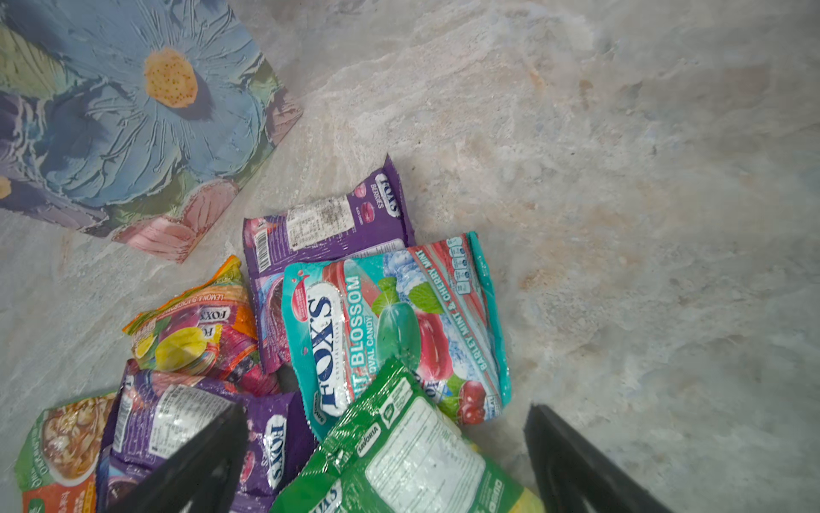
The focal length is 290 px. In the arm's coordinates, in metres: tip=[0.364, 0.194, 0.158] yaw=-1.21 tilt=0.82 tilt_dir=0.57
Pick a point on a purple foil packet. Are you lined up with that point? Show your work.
Purple foil packet: at (166, 405)
Going straight down, the gripper lands at: (418, 390)
Offset right in the picture ≈ -0.181 m
Offset up in the picture ≈ -0.011 m
Picture right, in the arm's axes = (cos(yaw), sin(yaw)) = (cos(-1.21), sin(-1.21)) = (0.353, -0.936)
Picture up, in the arm's axes = (-sin(yaw), cos(yaw)) = (0.936, 0.353)
Move = offset right * picture right + offset up * picture up = -0.181 * (0.353, -0.936) + (-0.011) * (0.936, 0.353) = (-0.074, 0.166) m
Target = tip + move = (0.364, 0.194) + (-0.074, 0.166) = (0.290, 0.360) m
Distance to move = sqrt((-0.074)^2 + 0.166^2) = 0.182 m
Lined up (within 0.02 m)? 0.182 >= 0.02, so no
